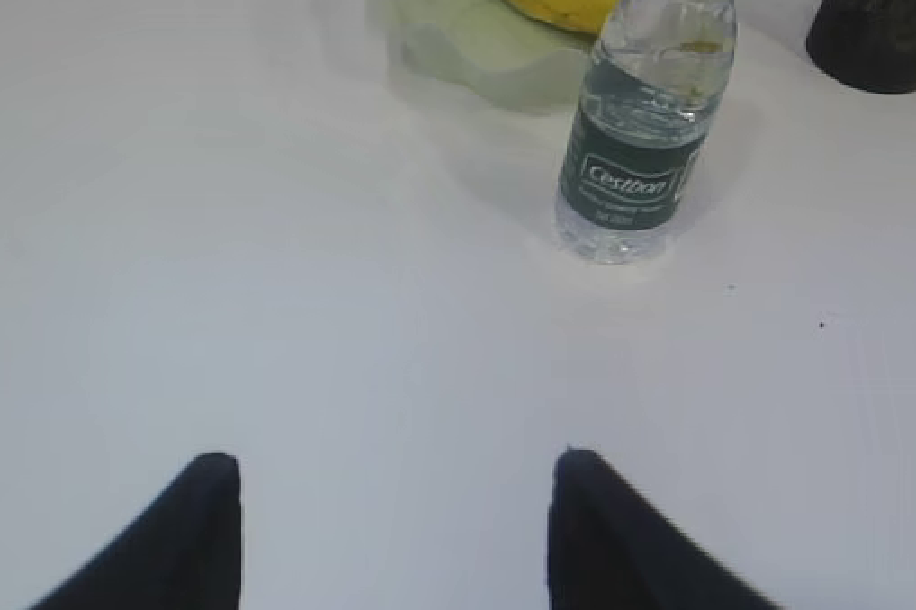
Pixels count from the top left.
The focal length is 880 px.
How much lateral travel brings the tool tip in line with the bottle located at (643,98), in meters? right by 0.110 meters
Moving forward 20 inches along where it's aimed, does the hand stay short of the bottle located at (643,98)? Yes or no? no
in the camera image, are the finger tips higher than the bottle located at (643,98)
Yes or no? no
